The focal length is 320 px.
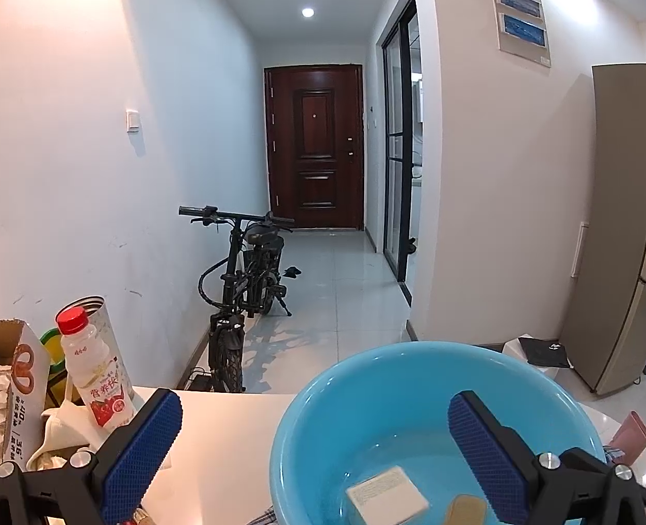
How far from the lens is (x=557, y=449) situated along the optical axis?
0.210m

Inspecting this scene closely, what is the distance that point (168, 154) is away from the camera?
1.316 m

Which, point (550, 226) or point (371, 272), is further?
point (371, 272)

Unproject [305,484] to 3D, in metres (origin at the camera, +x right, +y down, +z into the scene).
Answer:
(-0.013, 0.178, 0.210)

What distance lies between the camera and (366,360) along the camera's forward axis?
0.321 metres

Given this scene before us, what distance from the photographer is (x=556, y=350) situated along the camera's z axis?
4.144 feet

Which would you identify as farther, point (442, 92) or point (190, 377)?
point (190, 377)

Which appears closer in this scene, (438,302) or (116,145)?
(116,145)

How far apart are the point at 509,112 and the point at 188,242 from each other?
1.734m

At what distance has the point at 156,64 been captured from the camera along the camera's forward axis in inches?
42.59

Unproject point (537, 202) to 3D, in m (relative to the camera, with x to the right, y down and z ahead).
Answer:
(1.072, -0.332, 1.308)

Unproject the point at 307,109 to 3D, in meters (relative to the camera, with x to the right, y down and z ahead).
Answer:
(-0.168, -1.859, 3.514)

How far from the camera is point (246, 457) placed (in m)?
0.322

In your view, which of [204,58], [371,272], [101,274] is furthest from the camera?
[371,272]

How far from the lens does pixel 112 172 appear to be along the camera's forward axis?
908mm

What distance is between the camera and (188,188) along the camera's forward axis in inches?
61.74

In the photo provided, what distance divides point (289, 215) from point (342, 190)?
2.408ft

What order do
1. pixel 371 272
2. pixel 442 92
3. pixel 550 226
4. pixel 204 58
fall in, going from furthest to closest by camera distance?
pixel 371 272 > pixel 204 58 > pixel 550 226 > pixel 442 92

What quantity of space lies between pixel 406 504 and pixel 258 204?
325.3cm

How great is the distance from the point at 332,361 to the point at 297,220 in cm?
259.5

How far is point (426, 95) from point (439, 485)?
1.567 meters

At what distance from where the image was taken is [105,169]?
862mm

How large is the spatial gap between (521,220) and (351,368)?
144.8cm
